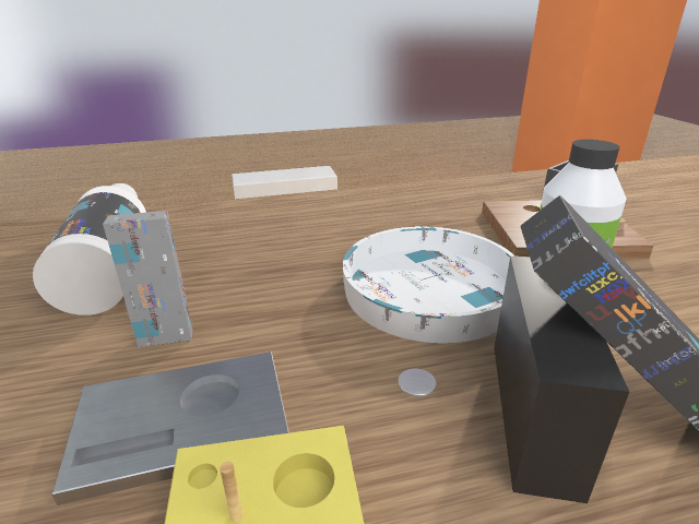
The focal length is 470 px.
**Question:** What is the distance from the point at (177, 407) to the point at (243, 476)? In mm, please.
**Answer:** 76

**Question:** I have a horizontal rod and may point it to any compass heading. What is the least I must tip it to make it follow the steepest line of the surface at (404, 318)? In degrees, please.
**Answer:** 88

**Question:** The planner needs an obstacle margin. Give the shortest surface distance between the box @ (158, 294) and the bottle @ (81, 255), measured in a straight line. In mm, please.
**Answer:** 40

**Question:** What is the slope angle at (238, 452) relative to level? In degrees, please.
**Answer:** 0

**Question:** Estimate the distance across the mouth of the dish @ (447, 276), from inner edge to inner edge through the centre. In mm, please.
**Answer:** 133

